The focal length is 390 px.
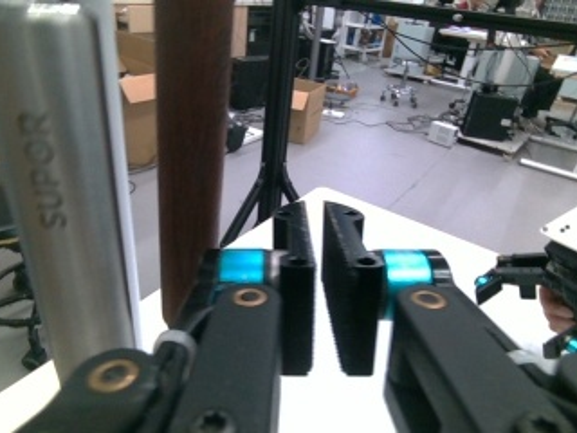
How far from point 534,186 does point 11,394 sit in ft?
9.79

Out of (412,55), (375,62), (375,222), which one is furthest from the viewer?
(375,62)

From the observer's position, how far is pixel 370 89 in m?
4.53

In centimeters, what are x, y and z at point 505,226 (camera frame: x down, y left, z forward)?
(5.4, -117.3, 214.6)

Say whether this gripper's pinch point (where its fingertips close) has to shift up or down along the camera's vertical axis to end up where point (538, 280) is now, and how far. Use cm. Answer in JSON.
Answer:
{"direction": "down", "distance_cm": 6.7}

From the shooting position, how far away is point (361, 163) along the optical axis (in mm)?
2679

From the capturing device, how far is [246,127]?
8.564 ft

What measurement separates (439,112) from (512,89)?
0.90 meters

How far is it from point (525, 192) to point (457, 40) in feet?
10.72

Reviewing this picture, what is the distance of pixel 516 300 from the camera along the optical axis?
62.6 centimetres

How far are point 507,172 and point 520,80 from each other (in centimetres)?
82.3

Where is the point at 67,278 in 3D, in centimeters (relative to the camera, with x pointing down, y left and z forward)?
(1.4, 5.0, 8.7)

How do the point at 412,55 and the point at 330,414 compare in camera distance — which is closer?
the point at 330,414

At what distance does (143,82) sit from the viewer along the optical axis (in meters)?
2.04

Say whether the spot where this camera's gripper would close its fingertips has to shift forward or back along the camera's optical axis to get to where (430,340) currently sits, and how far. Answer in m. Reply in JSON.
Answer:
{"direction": "back", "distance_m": 0.054}

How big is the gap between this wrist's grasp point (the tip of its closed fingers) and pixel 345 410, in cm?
38.2

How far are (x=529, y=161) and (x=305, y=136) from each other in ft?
5.62

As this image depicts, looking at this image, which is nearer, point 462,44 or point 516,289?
point 516,289

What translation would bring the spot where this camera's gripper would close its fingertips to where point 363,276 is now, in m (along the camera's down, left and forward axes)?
(0.005, -0.009, -0.033)

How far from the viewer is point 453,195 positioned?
7.848 feet

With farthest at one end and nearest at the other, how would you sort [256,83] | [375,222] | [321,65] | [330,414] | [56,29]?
[321,65], [256,83], [375,222], [330,414], [56,29]

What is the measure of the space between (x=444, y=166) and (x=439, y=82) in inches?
113.06

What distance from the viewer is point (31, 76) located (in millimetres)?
67

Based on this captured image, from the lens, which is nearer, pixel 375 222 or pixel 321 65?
pixel 375 222

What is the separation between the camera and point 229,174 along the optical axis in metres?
2.34

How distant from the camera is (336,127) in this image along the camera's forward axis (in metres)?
3.26

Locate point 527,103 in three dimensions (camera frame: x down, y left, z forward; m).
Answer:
(-0.983, -2.079, 3.454)
